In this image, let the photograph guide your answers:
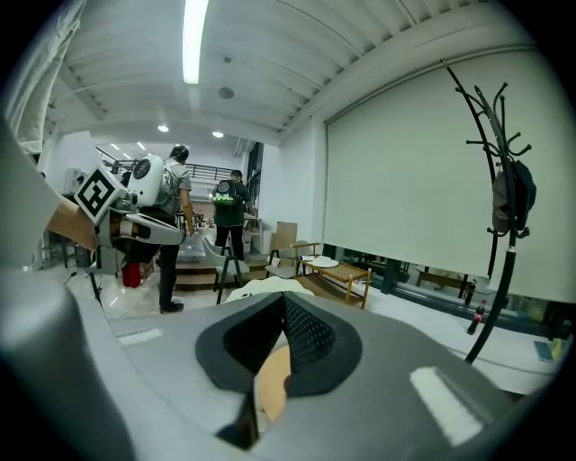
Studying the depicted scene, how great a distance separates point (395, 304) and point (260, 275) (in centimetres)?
176.9

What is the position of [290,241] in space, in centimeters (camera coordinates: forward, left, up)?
(216.4, -11.3, -29.3)

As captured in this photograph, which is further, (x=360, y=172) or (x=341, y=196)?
(x=341, y=196)

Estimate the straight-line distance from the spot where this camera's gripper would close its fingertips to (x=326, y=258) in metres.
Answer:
1.209

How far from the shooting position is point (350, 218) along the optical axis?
4.773 feet

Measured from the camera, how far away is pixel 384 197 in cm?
110.4

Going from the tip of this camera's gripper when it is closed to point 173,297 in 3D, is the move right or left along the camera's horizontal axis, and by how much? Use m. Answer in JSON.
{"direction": "left", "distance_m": 1.333}

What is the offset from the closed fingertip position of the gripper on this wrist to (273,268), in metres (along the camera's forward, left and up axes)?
(1.486, 0.114, -0.492)

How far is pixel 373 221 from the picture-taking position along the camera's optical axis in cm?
121.1

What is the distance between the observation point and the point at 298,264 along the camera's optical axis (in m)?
1.389

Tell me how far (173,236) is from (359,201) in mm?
1565

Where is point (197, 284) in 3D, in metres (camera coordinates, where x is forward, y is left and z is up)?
(1.576, 1.151, -0.830)

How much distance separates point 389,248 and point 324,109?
1.961m

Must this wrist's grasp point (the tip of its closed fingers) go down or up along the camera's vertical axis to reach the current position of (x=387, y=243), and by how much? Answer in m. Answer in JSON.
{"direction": "down", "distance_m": 0.132}

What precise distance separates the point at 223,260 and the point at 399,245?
1.637m

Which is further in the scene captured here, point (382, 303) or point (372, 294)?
point (372, 294)

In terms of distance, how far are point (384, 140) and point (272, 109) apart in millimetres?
1849

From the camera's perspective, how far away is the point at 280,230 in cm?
243.8

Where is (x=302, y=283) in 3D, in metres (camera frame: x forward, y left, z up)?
(1.253, -0.190, -0.578)

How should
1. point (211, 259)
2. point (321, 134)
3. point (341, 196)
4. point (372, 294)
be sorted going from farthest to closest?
point (321, 134) → point (341, 196) → point (211, 259) → point (372, 294)

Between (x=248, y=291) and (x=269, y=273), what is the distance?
2.014 ft

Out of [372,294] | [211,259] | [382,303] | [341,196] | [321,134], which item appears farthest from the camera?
[321,134]

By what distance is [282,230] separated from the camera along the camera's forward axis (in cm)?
238.9

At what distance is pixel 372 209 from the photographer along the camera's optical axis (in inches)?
48.21

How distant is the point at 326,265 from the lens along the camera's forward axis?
1094 mm

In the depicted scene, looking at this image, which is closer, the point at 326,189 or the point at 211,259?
the point at 211,259

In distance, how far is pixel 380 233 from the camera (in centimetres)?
113.7
